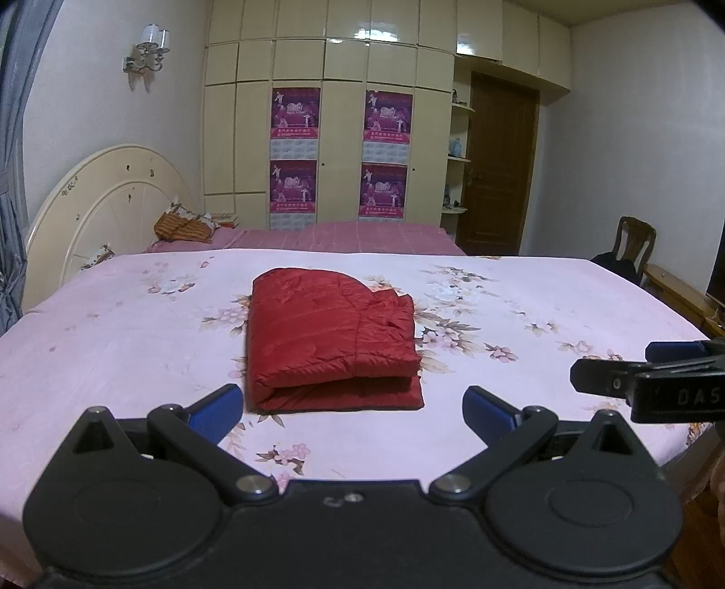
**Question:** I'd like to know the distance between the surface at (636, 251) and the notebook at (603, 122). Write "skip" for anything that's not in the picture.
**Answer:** skip

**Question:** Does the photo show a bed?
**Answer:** yes

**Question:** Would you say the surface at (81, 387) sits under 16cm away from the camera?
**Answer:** no

